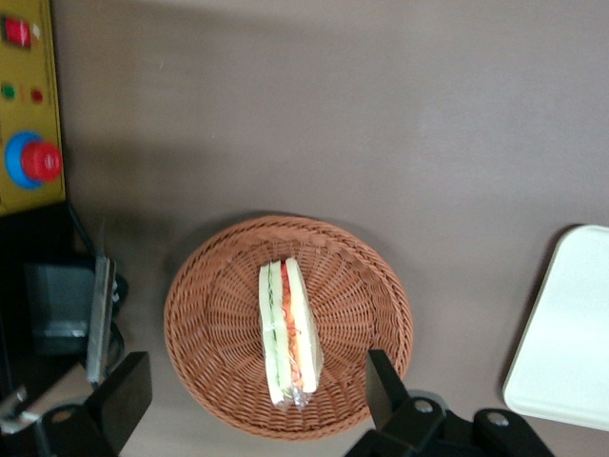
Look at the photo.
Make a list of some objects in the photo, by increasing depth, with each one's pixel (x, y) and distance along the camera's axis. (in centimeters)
- yellow control box: [31, 176], 37.2 cm
- wrapped sandwich: [293, 354], 37.6 cm
- brown wicker basket: [359, 304], 45.8 cm
- white plastic tray: [559, 369], 48.1 cm

